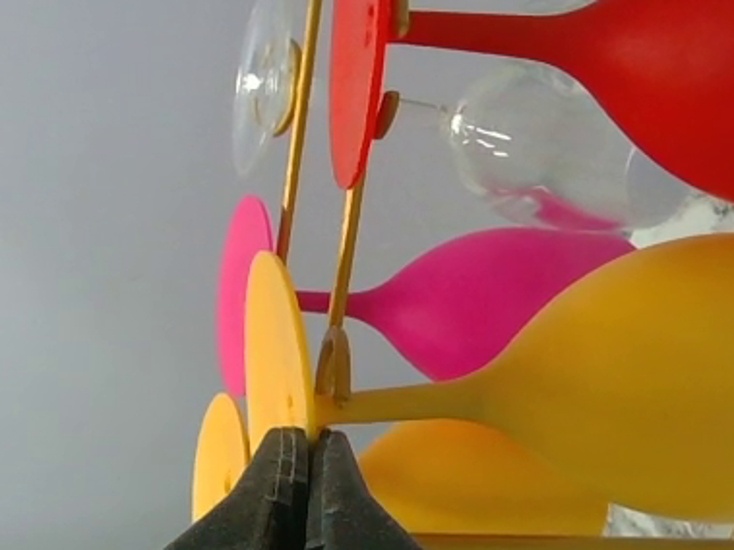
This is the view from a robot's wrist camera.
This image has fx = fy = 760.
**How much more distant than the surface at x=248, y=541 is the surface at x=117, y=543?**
The depth gap between the surface at x=248, y=541 and the farther surface at x=117, y=543 is 648 mm.

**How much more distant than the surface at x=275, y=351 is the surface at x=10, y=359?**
The depth gap between the surface at x=275, y=351 and the farther surface at x=10, y=359 is 457 mm.

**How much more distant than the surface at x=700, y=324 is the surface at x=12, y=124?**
The depth gap between the surface at x=700, y=324 and the farther surface at x=12, y=124 is 385 mm.

